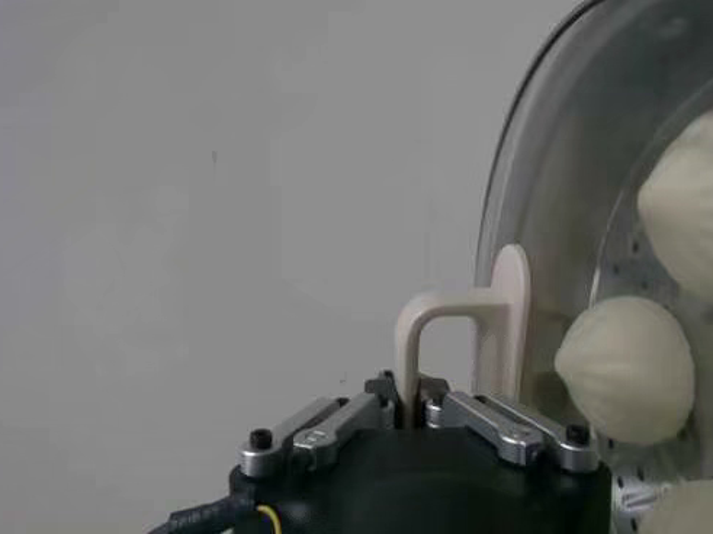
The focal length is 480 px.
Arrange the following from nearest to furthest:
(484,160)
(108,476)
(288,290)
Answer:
1. (484,160)
2. (288,290)
3. (108,476)

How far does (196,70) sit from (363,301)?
28.6cm

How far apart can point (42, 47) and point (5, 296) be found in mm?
268

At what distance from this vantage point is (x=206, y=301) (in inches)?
20.16

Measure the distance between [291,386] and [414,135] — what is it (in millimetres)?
292

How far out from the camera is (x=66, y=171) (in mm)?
515

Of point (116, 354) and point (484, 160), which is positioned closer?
point (484, 160)

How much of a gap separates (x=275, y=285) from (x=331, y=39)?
0.810ft

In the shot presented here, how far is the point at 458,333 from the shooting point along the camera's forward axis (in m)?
0.500

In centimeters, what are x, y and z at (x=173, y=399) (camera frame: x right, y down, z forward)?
(-20.0, 14.5, 52.9)

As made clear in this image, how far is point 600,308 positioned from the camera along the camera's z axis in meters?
0.258

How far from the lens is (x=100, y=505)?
55.4 centimetres

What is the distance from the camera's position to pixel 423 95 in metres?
0.462

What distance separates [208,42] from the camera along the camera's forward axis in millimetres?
476

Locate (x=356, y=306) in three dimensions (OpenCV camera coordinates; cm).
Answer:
(0.1, 4.2, 50.1)

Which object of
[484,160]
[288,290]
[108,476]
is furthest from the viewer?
[108,476]

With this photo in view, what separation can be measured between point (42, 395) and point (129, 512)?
6.52 inches

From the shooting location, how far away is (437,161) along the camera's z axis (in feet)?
1.551

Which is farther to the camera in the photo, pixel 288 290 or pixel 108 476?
pixel 108 476

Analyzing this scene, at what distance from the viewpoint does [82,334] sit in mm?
533

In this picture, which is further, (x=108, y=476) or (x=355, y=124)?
(x=108, y=476)

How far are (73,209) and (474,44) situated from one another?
0.445 m

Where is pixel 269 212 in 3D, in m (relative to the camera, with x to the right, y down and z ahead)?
(-0.089, -0.056, 0.495)
